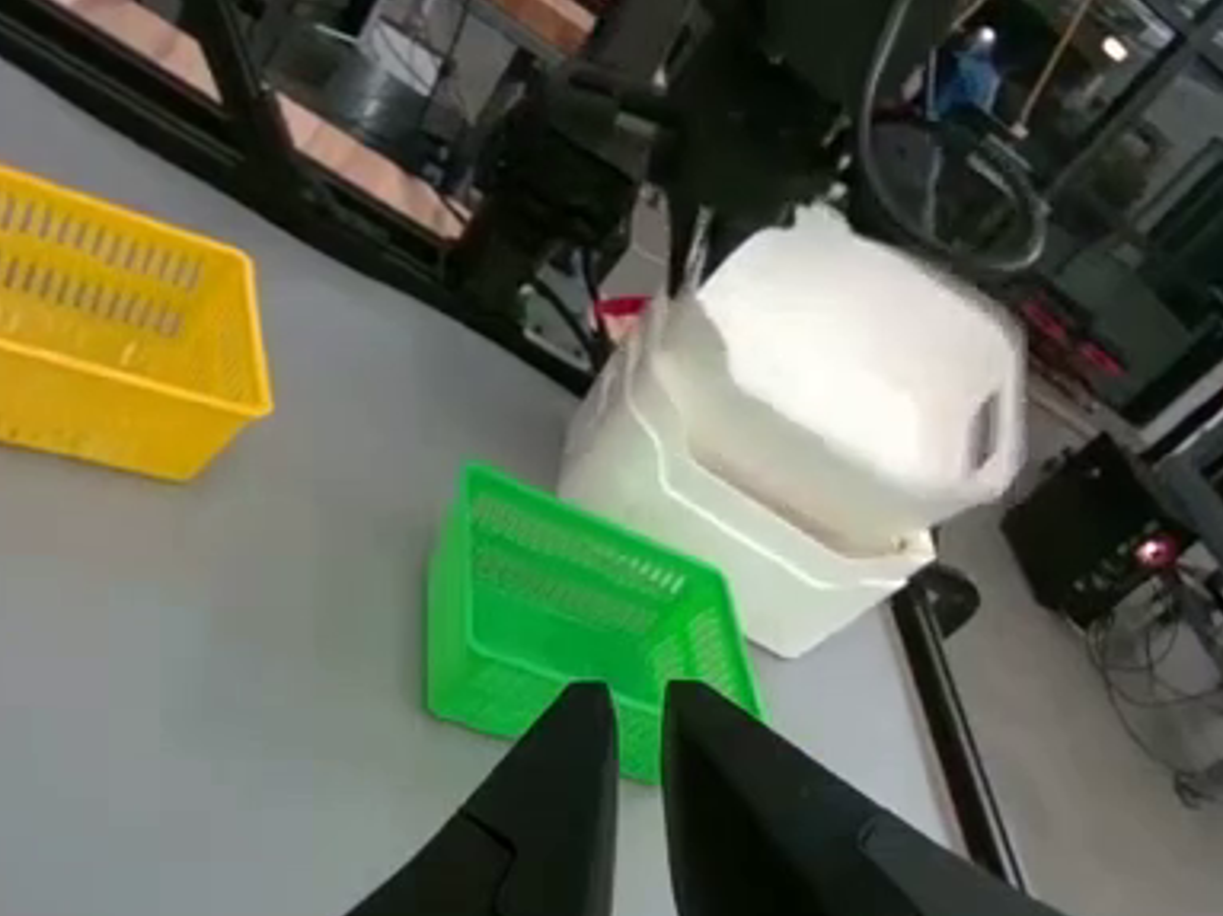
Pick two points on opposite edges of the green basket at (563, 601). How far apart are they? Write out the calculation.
Physical size ~ 15.2 cm
Edge pixels: (430, 579), (759, 702)
Apparent size = sqrt((759 - 430)**2 + (702 - 579)**2) = 351 px
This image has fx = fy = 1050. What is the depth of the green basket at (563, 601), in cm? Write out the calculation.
Depth = focal length * physical size / apparent size = 1050 * 15.2 / 351 = 45.5 cm
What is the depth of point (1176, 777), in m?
3.004
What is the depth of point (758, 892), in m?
0.076
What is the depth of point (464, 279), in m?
0.651
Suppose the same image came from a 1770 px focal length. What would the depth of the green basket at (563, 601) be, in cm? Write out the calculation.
Depth = focal length * physical size / apparent size = 1770 * 15.2 / 351 = 76.6 cm
